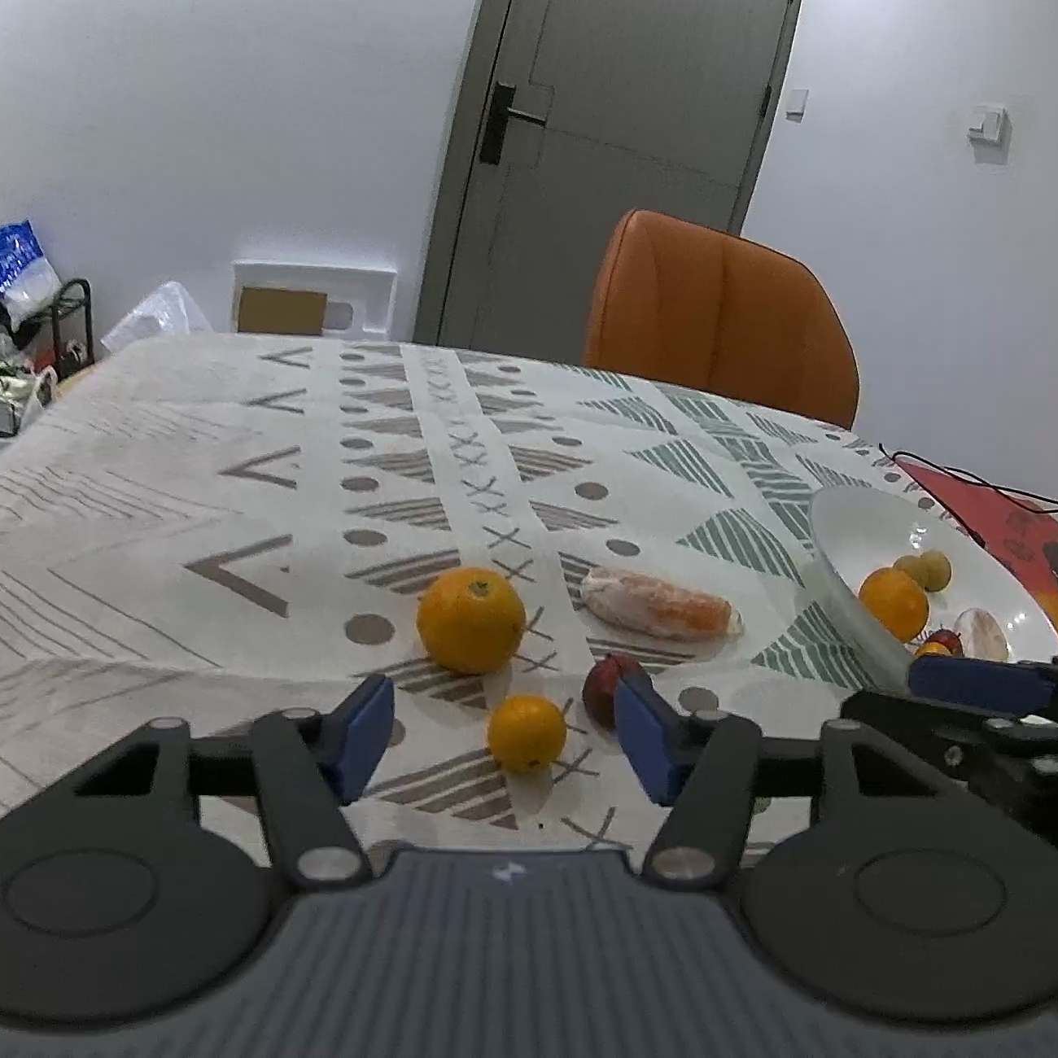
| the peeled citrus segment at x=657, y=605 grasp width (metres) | 0.024 |
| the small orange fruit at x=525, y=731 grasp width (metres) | 0.026 |
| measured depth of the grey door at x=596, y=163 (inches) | 56.2 |
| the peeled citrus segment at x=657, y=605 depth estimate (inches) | 9.7 |
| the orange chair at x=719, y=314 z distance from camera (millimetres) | 789 |
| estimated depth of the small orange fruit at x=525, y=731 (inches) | 7.1 |
